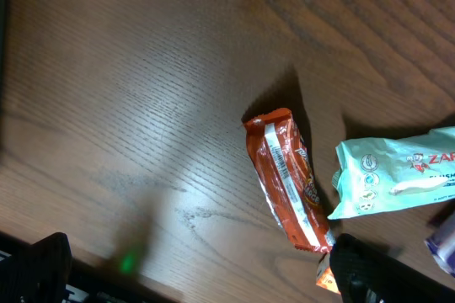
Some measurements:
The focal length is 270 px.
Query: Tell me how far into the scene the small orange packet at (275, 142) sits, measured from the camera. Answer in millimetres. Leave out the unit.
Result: 232
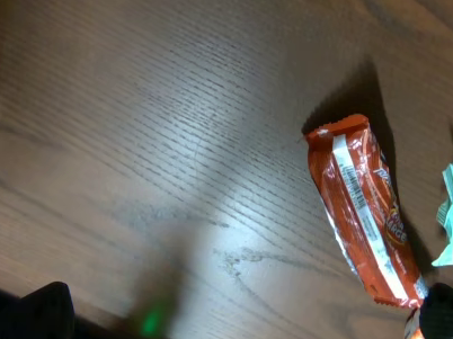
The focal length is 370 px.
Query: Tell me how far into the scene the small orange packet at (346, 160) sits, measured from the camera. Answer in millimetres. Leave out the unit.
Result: 232
